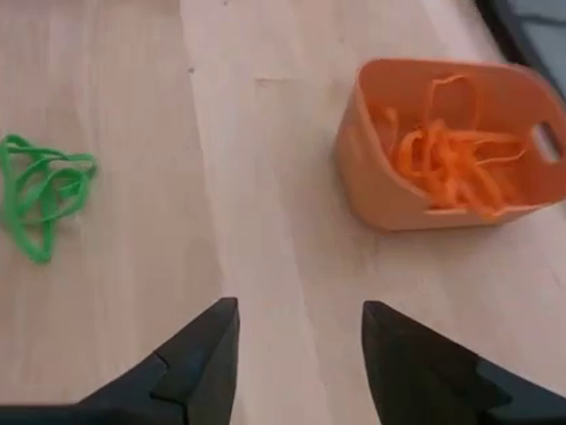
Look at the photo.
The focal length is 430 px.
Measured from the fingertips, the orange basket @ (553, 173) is two hundred seventy millimetres away.
